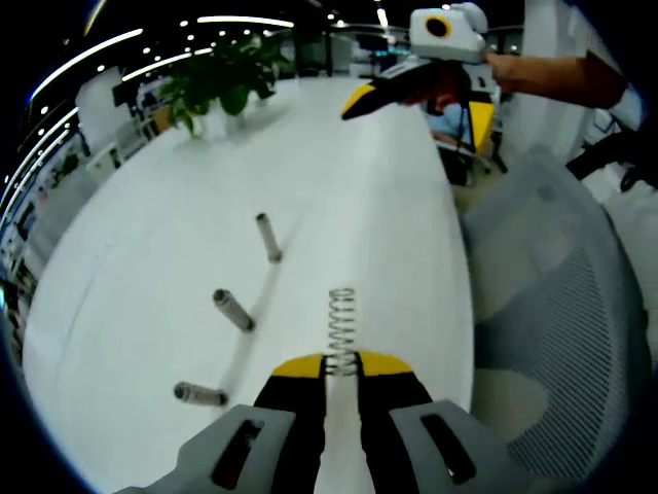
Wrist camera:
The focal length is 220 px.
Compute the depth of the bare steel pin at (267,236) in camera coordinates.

The depth is 20.0 cm.

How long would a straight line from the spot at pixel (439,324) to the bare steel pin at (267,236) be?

I get 18.1 cm.

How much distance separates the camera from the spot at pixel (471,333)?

Approximately 17.0 cm.

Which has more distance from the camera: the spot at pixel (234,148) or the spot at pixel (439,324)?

The spot at pixel (234,148), I'd say.

